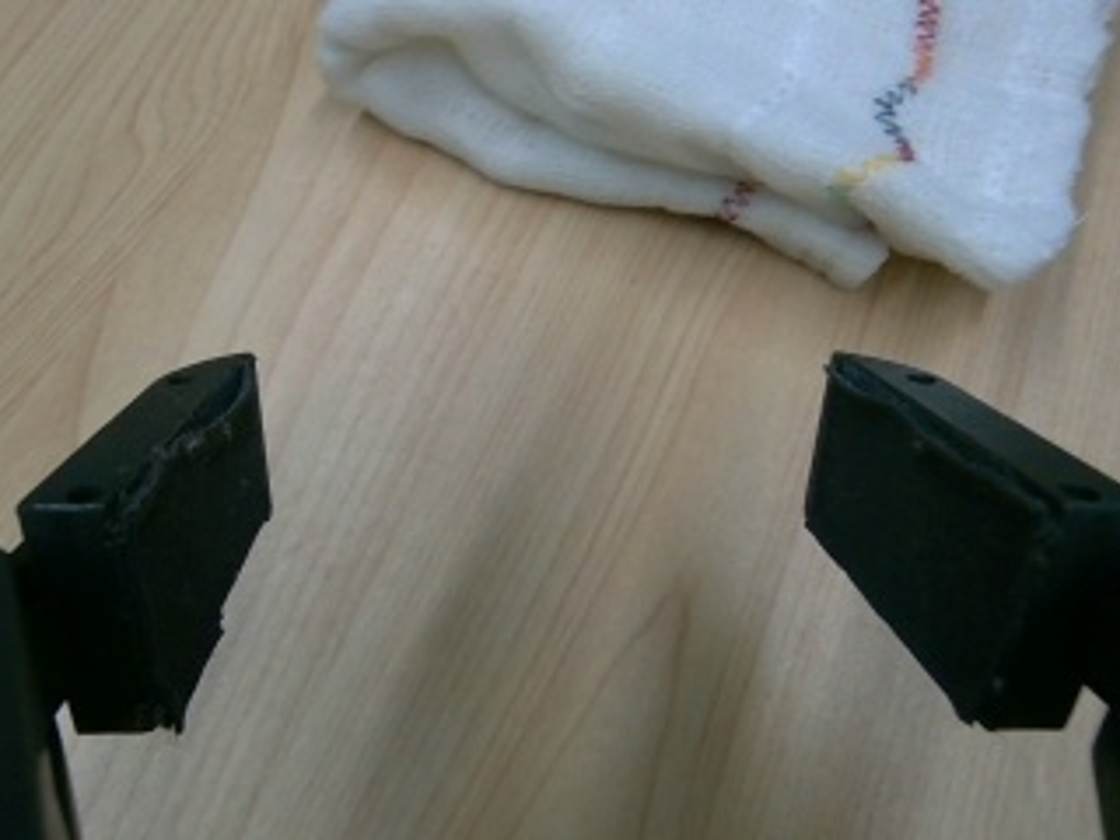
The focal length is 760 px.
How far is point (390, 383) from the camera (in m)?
0.150
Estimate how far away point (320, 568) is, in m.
0.137
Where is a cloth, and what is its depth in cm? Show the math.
Position in the image: (726, 106)
Opposite edges: (432, 145), (1083, 145)
Size in the image = 1083 - 432 = 651 px
Real size: about 12.4 cm
Depth = focal length * real size / size in the image = 760 * 12.4 / 651 = 14.5 cm
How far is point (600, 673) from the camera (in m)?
0.124
